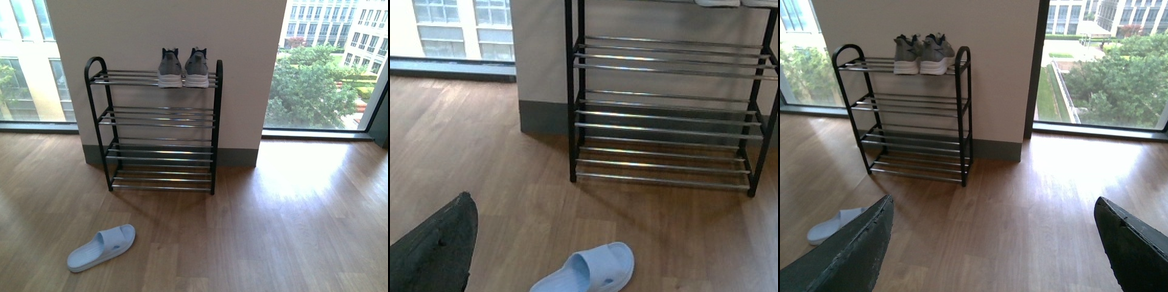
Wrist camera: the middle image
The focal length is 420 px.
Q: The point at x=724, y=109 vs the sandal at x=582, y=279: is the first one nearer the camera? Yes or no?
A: No.
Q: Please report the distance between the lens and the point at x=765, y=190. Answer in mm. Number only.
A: 1004
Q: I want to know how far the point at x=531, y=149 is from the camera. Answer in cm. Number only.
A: 119.7
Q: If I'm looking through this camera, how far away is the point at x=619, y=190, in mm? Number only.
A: 1031
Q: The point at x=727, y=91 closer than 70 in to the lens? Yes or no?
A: Yes.
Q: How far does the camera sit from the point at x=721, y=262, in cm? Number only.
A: 85.8
